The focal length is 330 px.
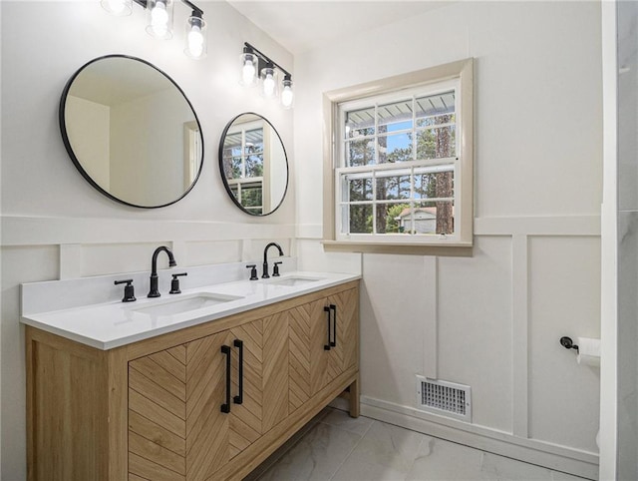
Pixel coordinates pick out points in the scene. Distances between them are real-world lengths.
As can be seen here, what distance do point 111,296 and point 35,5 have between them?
3.73 feet

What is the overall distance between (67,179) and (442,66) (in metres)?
2.03

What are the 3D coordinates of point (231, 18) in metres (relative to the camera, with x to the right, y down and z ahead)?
(-0.54, -1.36, 2.05)

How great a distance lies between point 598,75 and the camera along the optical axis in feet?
5.41

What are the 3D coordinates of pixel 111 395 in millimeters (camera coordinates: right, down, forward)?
(-566, 422, 912)

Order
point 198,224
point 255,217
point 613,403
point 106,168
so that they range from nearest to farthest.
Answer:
1. point 613,403
2. point 106,168
3. point 198,224
4. point 255,217

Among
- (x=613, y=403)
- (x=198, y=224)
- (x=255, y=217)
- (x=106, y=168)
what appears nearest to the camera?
(x=613, y=403)

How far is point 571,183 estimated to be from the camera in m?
1.71

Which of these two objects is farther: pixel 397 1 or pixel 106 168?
pixel 397 1

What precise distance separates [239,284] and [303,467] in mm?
1010

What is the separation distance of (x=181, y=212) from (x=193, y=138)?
41cm

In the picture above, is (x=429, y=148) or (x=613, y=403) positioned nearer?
(x=613, y=403)

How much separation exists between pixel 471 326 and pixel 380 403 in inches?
31.2

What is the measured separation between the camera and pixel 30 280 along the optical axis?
1.22 m

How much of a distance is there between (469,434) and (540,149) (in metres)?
1.65

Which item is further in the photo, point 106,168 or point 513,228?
point 513,228

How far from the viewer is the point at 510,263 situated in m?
1.85

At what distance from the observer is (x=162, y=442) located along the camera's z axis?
105 cm

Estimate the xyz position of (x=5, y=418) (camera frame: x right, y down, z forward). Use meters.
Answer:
(-1.08, 0.62, 1.16)

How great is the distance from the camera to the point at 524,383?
1817mm

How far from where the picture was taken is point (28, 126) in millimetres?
1216

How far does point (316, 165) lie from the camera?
250 centimetres

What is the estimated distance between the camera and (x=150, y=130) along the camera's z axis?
160 centimetres
